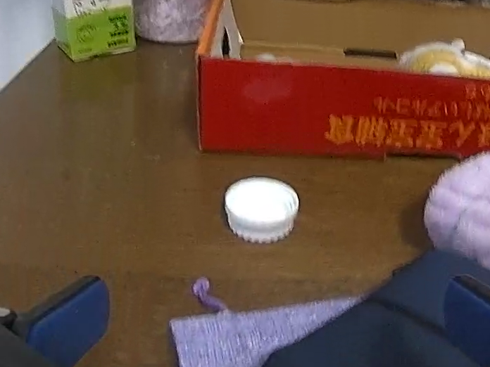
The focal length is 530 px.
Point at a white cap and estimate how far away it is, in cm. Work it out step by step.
Location: (260, 207)
Endpoints: (224, 210), (298, 210)
Span in pixels = 298 - 224 = 74 px
Real span ≈ 4.1 cm
Depth = focal length · real span / span in pixels = 530 · 4.1 / 74 = 29.4 cm
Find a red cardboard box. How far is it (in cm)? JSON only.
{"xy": [407, 110], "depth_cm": 34.6}
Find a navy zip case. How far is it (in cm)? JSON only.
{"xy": [372, 361], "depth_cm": 16.8}
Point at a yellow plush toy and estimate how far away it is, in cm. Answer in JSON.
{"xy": [456, 58], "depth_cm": 39.9}
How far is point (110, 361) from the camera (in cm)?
20.9
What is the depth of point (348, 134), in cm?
35.5
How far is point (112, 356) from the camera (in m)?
0.21
